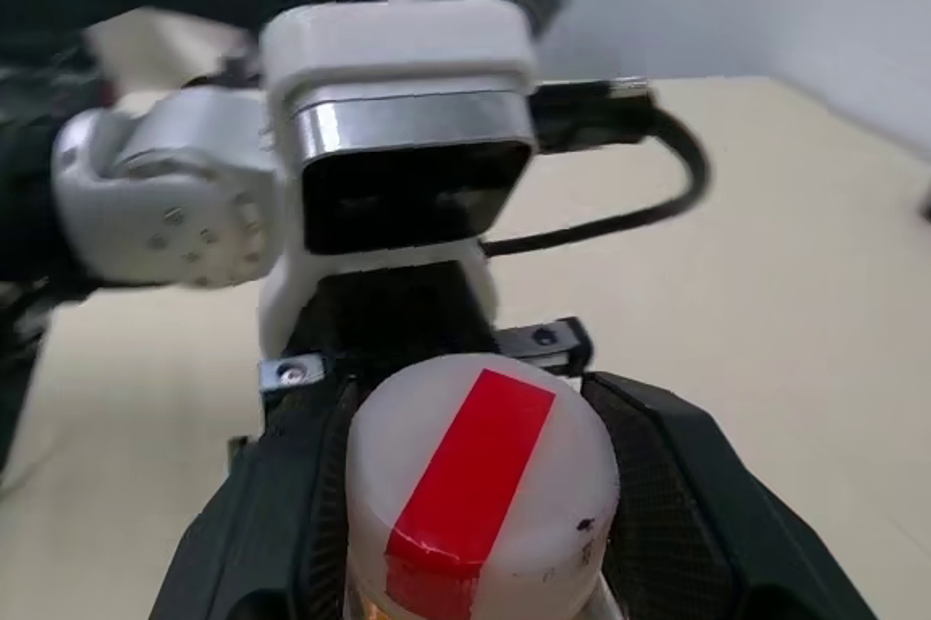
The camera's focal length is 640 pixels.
Q1. From end to end, how long is the red stripe label?
A1. 35mm.

Q2. How wide is the red stripe label, so I know how far to open the claw?
A2. 11mm.

Q3. the depth at the bottle seen at column 484, row 470?
A3. 82mm.

